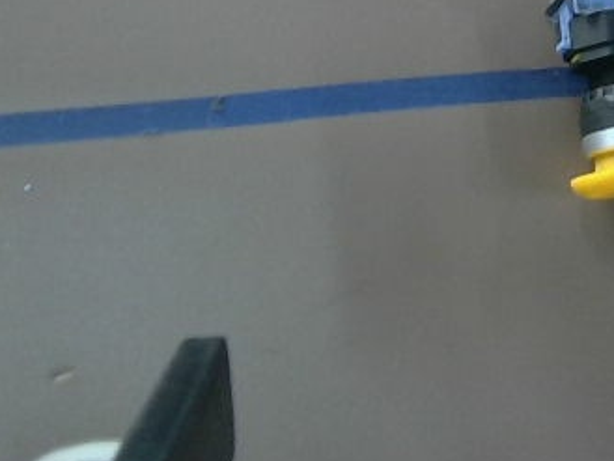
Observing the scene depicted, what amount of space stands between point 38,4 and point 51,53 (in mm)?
16

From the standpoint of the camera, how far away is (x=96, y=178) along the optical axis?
274 millimetres

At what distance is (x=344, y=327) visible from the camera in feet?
0.89

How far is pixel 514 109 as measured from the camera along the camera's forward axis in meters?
0.27

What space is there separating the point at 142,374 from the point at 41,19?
112 mm

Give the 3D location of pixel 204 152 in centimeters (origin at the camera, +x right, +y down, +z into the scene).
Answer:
(-3.1, -2.4, 27.3)

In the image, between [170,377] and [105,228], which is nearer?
[170,377]

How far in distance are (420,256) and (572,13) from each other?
0.286ft

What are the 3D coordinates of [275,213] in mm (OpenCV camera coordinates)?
(-9, -5, 272)

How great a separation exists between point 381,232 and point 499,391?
0.200 ft

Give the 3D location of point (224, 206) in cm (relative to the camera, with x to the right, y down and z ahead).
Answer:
(-2.5, -0.8, 27.3)

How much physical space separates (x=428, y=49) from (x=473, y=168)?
41mm

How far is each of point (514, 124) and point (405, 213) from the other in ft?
0.15

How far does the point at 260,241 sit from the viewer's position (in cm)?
27.2

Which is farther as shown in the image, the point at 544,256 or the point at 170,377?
the point at 544,256

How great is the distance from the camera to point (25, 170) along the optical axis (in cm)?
27.5

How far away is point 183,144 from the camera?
0.27 meters

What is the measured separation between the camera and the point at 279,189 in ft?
0.89

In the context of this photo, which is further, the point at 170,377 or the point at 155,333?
the point at 155,333

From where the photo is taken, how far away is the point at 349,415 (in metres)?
0.27

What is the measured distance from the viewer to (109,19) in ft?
0.90
